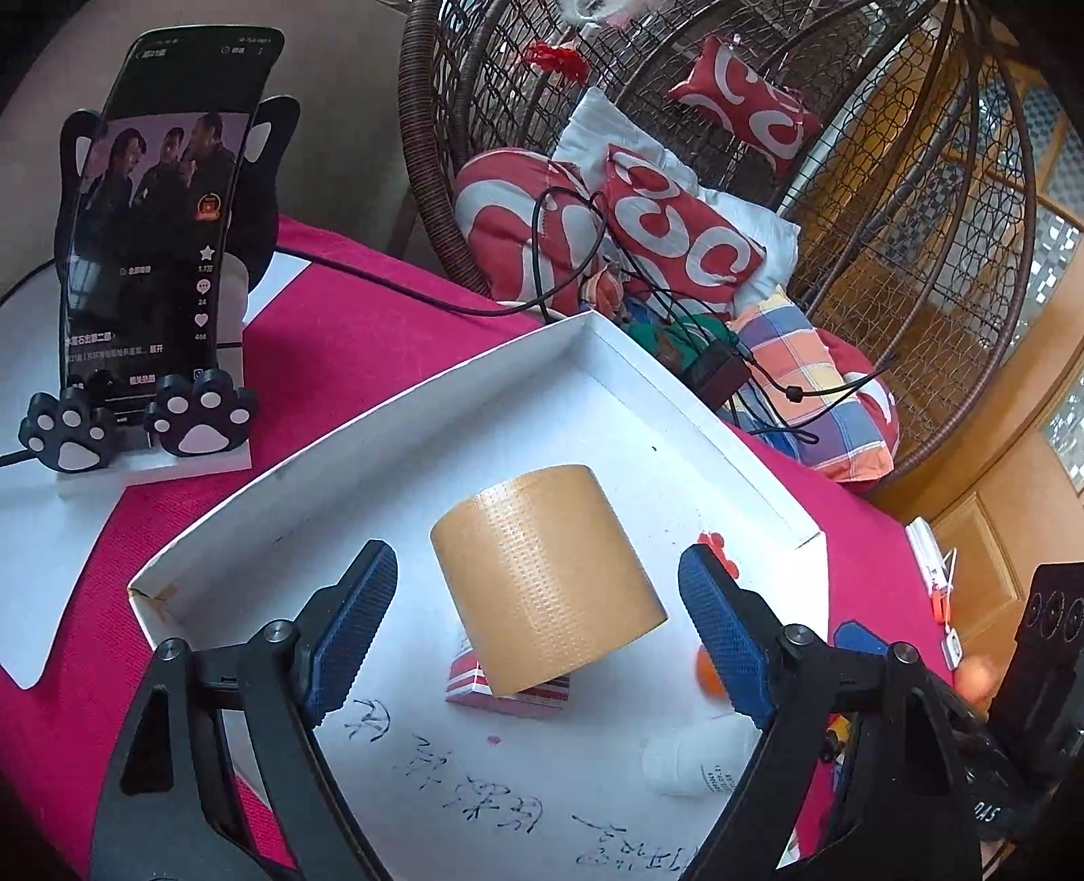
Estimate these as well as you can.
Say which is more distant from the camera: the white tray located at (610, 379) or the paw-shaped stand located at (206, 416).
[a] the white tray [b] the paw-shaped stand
[a]

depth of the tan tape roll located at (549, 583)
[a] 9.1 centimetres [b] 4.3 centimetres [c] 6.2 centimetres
[a]

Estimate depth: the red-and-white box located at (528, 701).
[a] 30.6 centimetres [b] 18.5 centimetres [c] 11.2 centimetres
[c]

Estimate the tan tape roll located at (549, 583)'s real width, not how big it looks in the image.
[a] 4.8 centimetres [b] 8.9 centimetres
[a]

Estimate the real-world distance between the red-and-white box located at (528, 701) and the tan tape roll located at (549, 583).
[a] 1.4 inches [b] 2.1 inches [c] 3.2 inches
[b]

